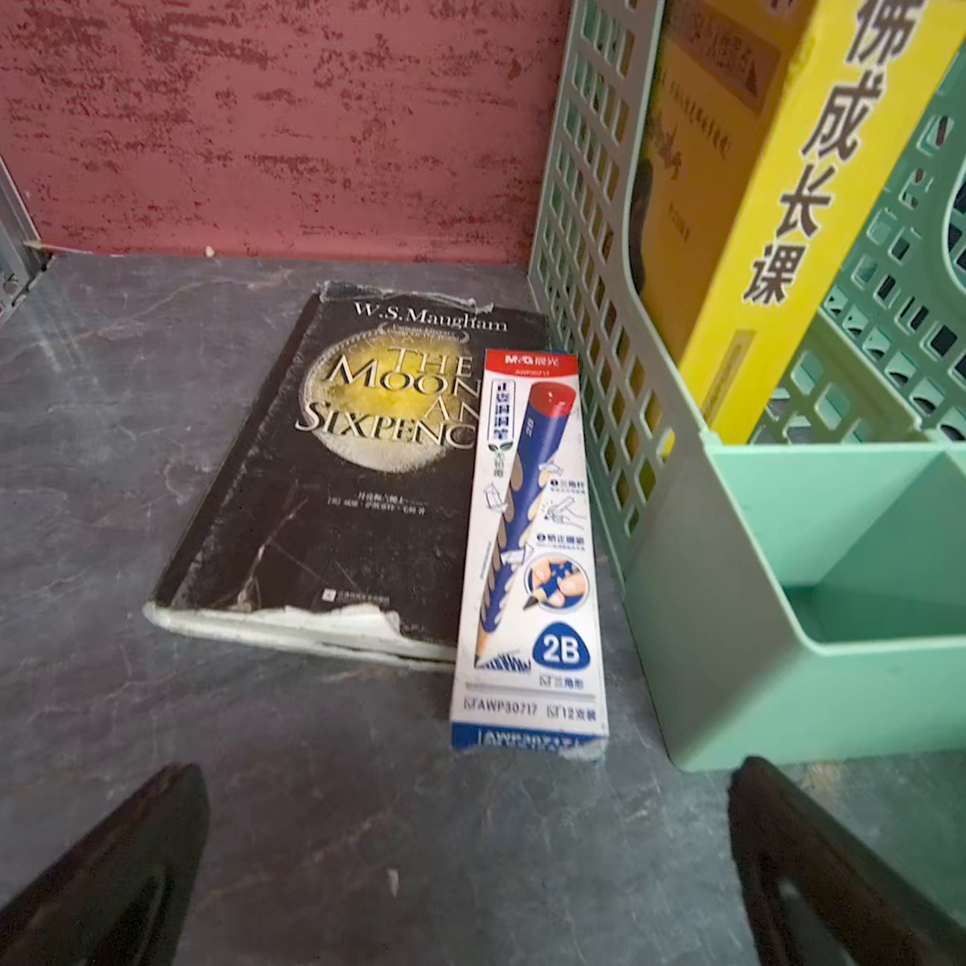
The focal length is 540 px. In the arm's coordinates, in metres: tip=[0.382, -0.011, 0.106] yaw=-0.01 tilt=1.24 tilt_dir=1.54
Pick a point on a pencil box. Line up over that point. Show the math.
Pencil box: at (531, 545)
Spot straight below the gripper: (441, 893)
Offset right in the picture ≈ 0.029 m
Offset up in the picture ≈ 0.094 m
Picture right, in the arm's axes = (cos(yaw), sin(yaw)) = (cos(-0.01), sin(-0.01)) = (1.000, -0.010)
Picture up, in the arm's axes = (-sin(yaw), cos(yaw)) = (0.010, 1.000)
Move = offset right × picture right + offset up × picture up = 0.029 × (1.000, -0.010) + 0.094 × (0.010, 1.000) = (0.030, 0.094) m
Target = tip + move = (0.382, -0.011) + (0.030, 0.094) = (0.412, 0.083) m
Length of the move = √(0.030² + 0.094²) = 0.099 m
Lined up already (within 0.02 m)? 0.099 ≥ 0.02, so no
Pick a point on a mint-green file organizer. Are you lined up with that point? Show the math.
Mint-green file organizer: at (869, 585)
Spot straight below the gripper: (441, 893)
Offset right in the picture ≈ 0.154 m
Offset up in the picture ≈ 0.083 m
Picture right, in the arm's axes = (cos(yaw), sin(yaw)) = (cos(-0.01), sin(-0.01)) = (1.000, -0.010)
Picture up, in the arm's axes = (-sin(yaw), cos(yaw)) = (0.010, 1.000)
Move = offset right × picture right + offset up × picture up = 0.154 × (1.000, -0.010) + 0.083 × (0.010, 1.000) = (0.155, 0.081) m
Target = tip + move = (0.382, -0.011) + (0.155, 0.081) = (0.537, 0.070) m
Length of the move = √(0.155² + 0.081²) = 0.175 m
Lined up (within 0.02 m)? 0.175 ≥ 0.02, so no
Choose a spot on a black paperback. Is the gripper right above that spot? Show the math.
Black paperback: at (334, 485)
Spot straight below the gripper: (441, 893)
Offset right in the picture ≈ -0.053 m
Offset up in the picture ≈ 0.136 m
Picture right, in the arm's axes = (cos(yaw), sin(yaw)) = (cos(-0.01), sin(-0.01)) = (1.000, -0.010)
Picture up, in the arm's axes = (-sin(yaw), cos(yaw)) = (0.010, 1.000)
Move = offset right × picture right + offset up × picture up = -0.053 × (1.000, -0.010) + 0.136 × (0.010, 1.000) = (-0.052, 0.137) m
Target = tip + move = (0.382, -0.011) + (-0.052, 0.137) = (0.330, 0.126) m
Length of the move = √((-0.052)² + 0.137²) = 0.147 m
Lined up (within 0.02 m)? 0.147 ≥ 0.02, so no
